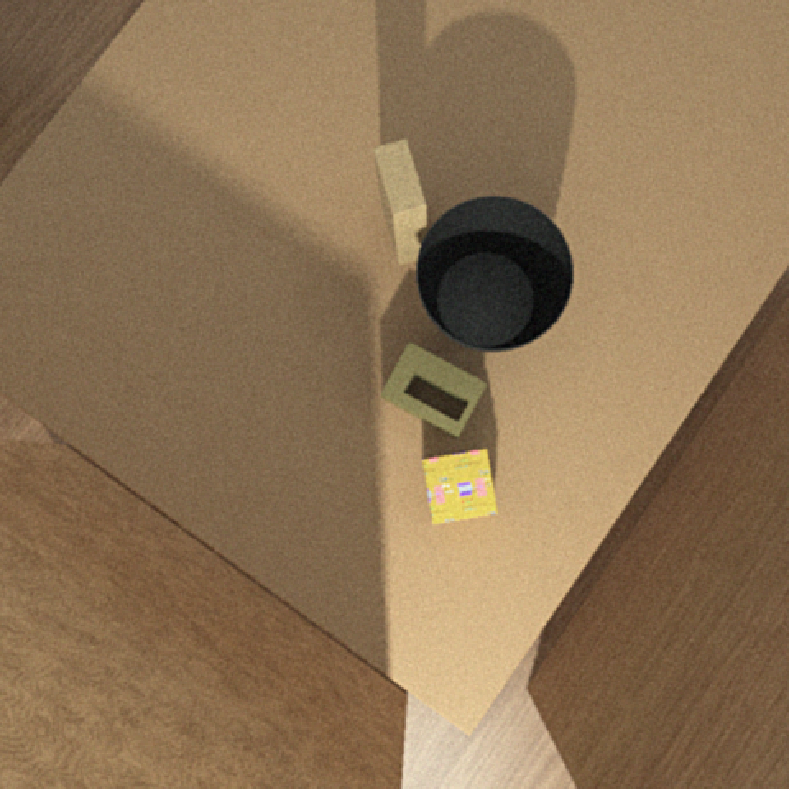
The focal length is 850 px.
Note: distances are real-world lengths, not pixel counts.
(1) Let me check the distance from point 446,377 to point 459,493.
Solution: 14.7 cm
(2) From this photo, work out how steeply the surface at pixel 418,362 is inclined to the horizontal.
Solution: 0 degrees
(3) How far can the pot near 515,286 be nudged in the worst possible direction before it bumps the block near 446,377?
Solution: 2.6 cm
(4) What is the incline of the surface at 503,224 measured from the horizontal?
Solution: 80 degrees
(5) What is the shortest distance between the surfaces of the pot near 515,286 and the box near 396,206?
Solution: 0.6 cm
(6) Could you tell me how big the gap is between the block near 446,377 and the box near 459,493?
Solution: 2.1 cm
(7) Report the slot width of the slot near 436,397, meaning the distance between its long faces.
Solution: 3.0 cm
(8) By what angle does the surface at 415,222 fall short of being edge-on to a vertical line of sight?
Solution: 0 degrees
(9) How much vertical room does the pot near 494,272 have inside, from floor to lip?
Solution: 15.1 cm
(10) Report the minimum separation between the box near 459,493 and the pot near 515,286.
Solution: 11.9 cm
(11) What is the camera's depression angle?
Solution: 84 degrees
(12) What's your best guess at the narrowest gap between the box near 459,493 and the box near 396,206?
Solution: 26.6 cm
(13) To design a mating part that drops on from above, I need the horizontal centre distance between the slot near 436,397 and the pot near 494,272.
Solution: 15.4 cm
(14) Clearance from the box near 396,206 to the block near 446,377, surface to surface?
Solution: 11.6 cm
